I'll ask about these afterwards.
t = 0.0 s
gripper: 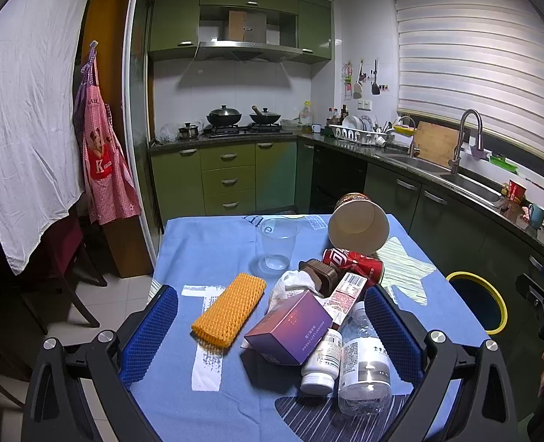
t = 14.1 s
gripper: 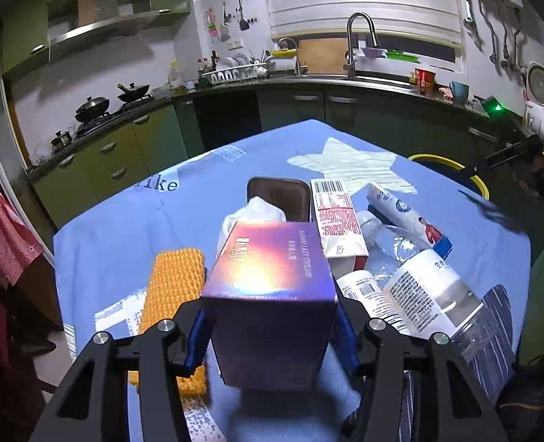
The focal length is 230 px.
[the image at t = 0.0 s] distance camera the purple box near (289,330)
Approximately 229 millimetres.
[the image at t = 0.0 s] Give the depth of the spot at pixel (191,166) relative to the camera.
1725 millimetres from the camera.
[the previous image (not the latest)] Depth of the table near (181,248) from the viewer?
Its depth is about 504 millimetres.
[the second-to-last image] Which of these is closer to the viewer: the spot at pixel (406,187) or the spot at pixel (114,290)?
I'd say the spot at pixel (406,187).
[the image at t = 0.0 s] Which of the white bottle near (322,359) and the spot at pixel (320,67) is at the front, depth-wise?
The white bottle near (322,359), I think.
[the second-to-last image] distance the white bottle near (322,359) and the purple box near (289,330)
It's about 59 millimetres.
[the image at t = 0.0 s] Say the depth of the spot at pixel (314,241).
That's 536 millimetres.
